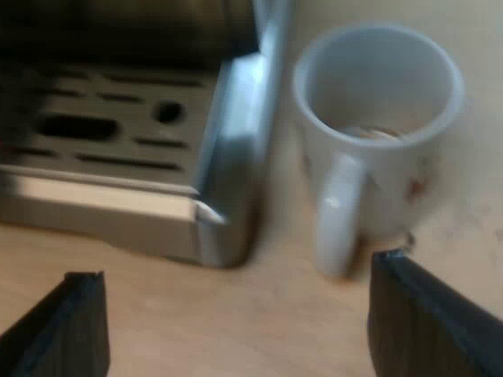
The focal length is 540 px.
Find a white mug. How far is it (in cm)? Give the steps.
Location: (379, 89)
Opposite edges: (370, 24), (396, 230)
Size in the image = sqrt((396 - 370)^2 + (230 - 24)^2) = 208 px
Physical size ≈ 12.4 cm
Depth = focal length * physical size / size in the image = 540 * 12.4 / 208 = 32.2 cm
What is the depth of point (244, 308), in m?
0.332
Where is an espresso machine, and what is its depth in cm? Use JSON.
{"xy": [104, 85], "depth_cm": 36.5}
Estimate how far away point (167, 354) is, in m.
0.323
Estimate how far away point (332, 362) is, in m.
0.309
